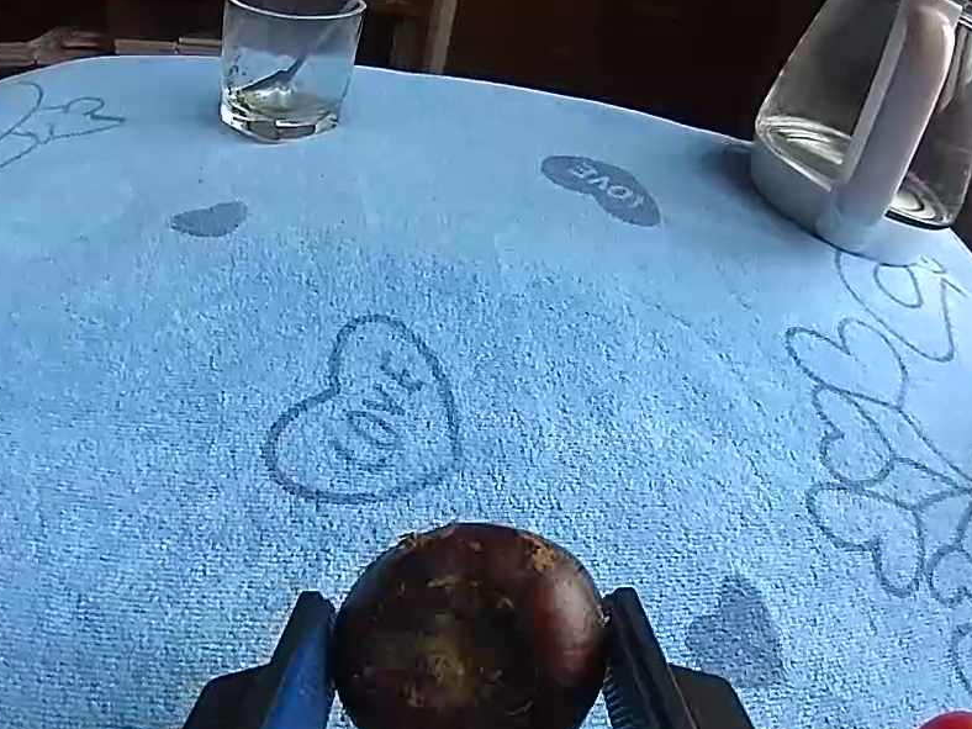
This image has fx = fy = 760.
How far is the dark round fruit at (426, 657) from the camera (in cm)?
11.2
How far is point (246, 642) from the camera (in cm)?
16.5
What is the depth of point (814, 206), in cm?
41.9
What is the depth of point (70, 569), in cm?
16.6
